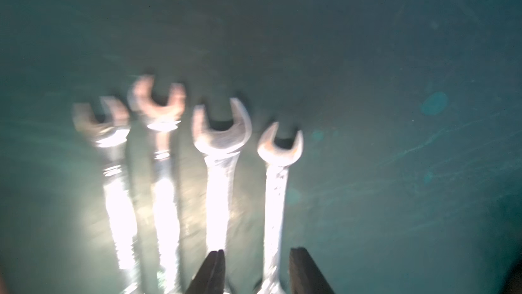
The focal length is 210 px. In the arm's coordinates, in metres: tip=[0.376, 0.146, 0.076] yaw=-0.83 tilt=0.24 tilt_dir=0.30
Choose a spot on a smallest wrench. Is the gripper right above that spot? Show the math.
Smallest wrench: at (275, 214)
Where the gripper would land: (248, 203)
Offset right in the image ~ 0.020 m
Offset up in the image ~ -0.009 m
Image right, in the arm's axes = (cos(yaw), sin(yaw)) = (cos(-0.83), sin(-0.83)) = (0.675, -0.738)
Image up, in the arm's axes = (-sin(yaw), cos(yaw)) = (0.738, 0.675)
Move = offset right * image right + offset up * image up = 0.020 * (0.675, -0.738) + (-0.009) * (0.738, 0.675) = (0.007, -0.021) m
New position = tip + move = (0.376, 0.146) + (0.007, -0.021) = (0.383, 0.125) m
Distance to move = sqrt(0.007**2 + (-0.021)**2) = 0.022 m
Lined up (within 0.02 m)? 0.022 >= 0.02, so no
